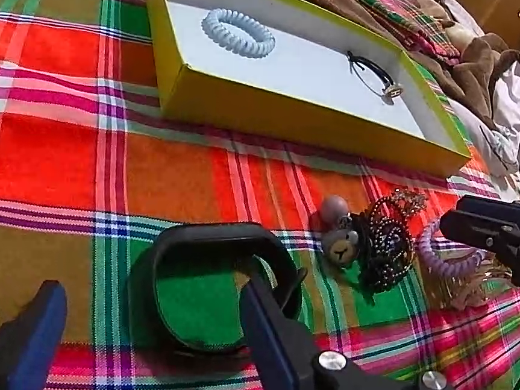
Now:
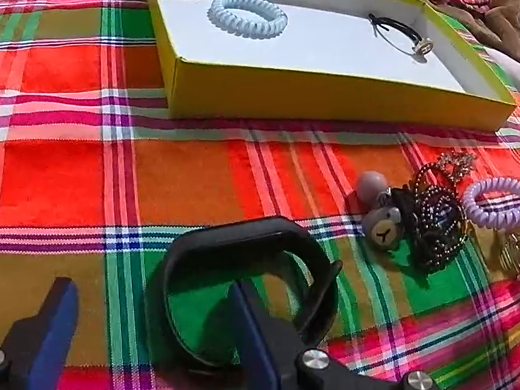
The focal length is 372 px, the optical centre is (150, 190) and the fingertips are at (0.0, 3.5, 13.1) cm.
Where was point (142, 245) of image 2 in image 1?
[129, 233]
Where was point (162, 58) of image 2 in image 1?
[158, 59]
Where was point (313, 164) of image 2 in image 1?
[283, 181]
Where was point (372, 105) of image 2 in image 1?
[341, 136]
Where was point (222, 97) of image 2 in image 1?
[213, 106]
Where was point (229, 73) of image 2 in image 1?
[222, 85]
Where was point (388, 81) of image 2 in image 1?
[358, 117]
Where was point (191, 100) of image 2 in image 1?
[184, 104]
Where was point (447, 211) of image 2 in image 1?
[397, 241]
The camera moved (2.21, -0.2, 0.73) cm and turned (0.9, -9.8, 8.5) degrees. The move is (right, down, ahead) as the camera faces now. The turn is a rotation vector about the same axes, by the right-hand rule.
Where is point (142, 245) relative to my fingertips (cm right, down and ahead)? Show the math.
Same point in image 1: (129, 233)
Lens distortion: small
Corrected for the turn = (129, 233) rotated by (-0.9, 9.8, -8.5) degrees = (200, 237)
Disparity in x = 200 - 142 = 58 px
Pixels from centre = 200 - 150 = 50 px
Depth = (focal length × move right - pixels from centre × move ahead) / disparity = (372 × 2.21 - 50 × 0.73) / 58 = (822.12 - 36.5) / 58 = 785.62 / 58 = 13.5 cm
Right of the camera = (x - centre x) × depth / focal length = (142 - 150) × 13.5 / 372 = -0.3 cm
Down from the camera = (y - centre y) × depth / focal length = (245 - 190) × 13.5 / 372 = 2.0 cm
Offset = (right, down, depth) - fingertips = (-0.3, 2.0, 13.5) - (0.0, 3.5, 13.1) = (-0.3, -1.5, 0.4) cm
Would closing now pinch that exact spot? maybe
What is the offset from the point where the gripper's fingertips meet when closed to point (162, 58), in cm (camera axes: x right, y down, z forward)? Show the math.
Same point in image 1: (158, 59)
Lens distortion: small
Corrected for the turn = (158, 59) rotated by (-0.9, 9.8, -8.5) degrees = (203, 59)
Disparity in x = 203 - 162 = 41 px
Pixels from centre = 203 - 150 = 53 px
Depth = (focal length × move right - pixels from centre × move ahead) / disparity = (372 × 2.21 - 53 × 0.73) / 41 = (822.12 - 38.69) / 41 = 783.43 / 41 = 19.1 cm
Right of the camera ≈ 0.6 cm
Down from the camera ≈ -7.1 cm
Offset = (right, down, depth) - fingertips = (0.6, -7.1, 19.1) - (0.0, 3.5, 13.1) = (0.6, -10.6, 6.0) cm
Would closing now pinch that exact spot? no
